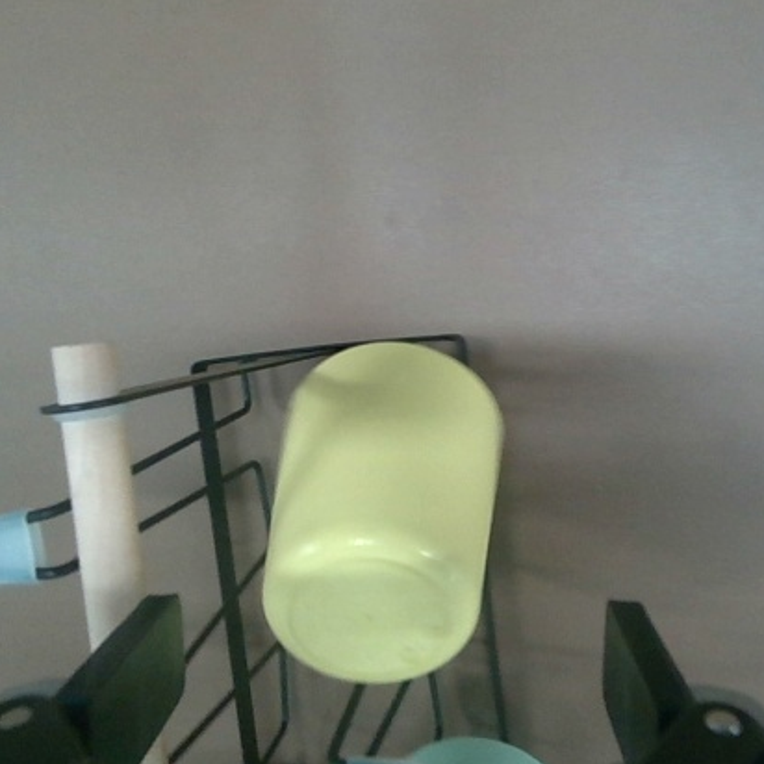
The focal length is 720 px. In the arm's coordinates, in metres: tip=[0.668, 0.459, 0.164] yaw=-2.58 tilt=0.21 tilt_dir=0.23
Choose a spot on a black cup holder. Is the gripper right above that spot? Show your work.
Black cup holder: at (219, 520)
Going straight down, the gripper lands at: (417, 590)
Offset right in the image ≈ -0.133 m
Offset up in the image ≈ -0.027 m (measured in the arm's xy plane; from this camera angle, the point appears above the landing spot)
Image right, in the arm's axes = (cos(yaw), sin(yaw)) = (cos(-2.58), sin(-2.58)) = (-0.846, -0.533)
Image up, in the arm's axes = (-sin(yaw), cos(yaw)) = (0.533, -0.846)
Move = offset right * image right + offset up * image up = -0.133 * (-0.846, -0.533) + (-0.027) * (0.533, -0.846) = (0.098, 0.094) m
Goal = tip + move = (0.668, 0.459) + (0.098, 0.094) = (0.766, 0.553) m
Distance to move = sqrt(0.098^2 + 0.094^2) = 0.136 m
Lined up (within 0.02 m)? 0.136 >= 0.02, so no
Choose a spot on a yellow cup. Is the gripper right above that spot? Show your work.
Yellow cup: at (384, 510)
Going straight down, the gripper lands at: (417, 590)
Offset right in the image ≈ -0.009 m
Offset up in the image ≈ 0.018 m
Image right, in the arm's axes = (cos(yaw), sin(yaw)) = (cos(-2.58), sin(-2.58)) = (-0.846, -0.533)
Image up, in the arm's axes = (-sin(yaw), cos(yaw)) = (0.533, -0.846)
Move = offset right * image right + offset up * image up = -0.009 * (-0.846, -0.533) + 0.018 * (0.533, -0.846) = (0.017, -0.010) m
Goal = tip + move = (0.668, 0.459) + (0.017, -0.010) = (0.685, 0.449) m
Distance to move = sqrt(0.017^2 + (-0.010)^2) = 0.01972 m
Lined up (within 0.02 m)? 0.01972 < 0.02, so yes
